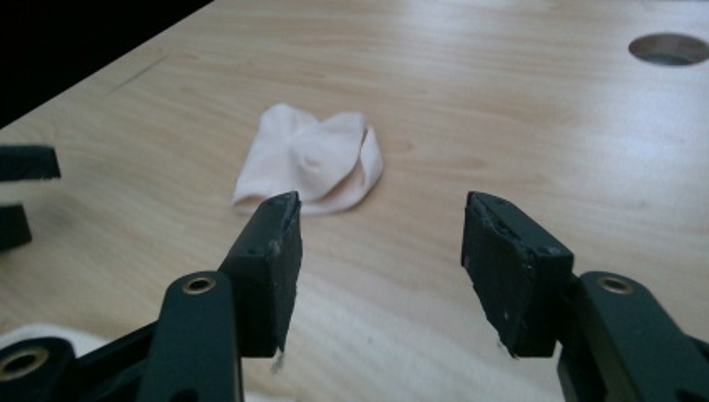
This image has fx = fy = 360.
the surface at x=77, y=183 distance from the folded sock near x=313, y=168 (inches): 8
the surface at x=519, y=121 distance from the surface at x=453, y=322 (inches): 6
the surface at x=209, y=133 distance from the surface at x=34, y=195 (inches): 6
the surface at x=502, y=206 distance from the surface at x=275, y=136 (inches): 8
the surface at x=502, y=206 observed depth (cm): 9
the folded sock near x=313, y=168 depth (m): 0.22
